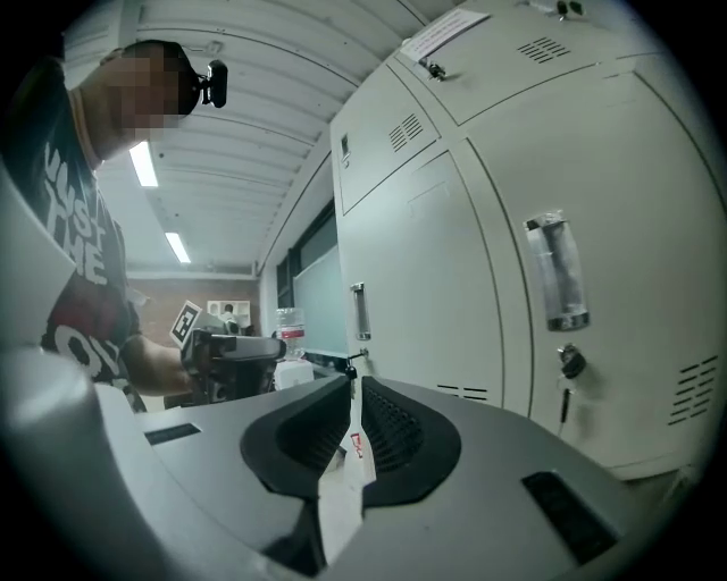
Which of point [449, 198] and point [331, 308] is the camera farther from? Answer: That would be point [331, 308].
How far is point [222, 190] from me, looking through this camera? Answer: Around 1.66 m.
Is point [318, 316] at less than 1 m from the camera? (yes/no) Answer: no
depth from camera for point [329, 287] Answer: I'd estimate 2.01 m.
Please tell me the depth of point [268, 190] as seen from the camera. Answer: About 1.93 m.
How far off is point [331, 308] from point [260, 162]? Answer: 1.88 m
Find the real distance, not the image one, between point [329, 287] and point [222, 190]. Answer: 1.95 m or so.
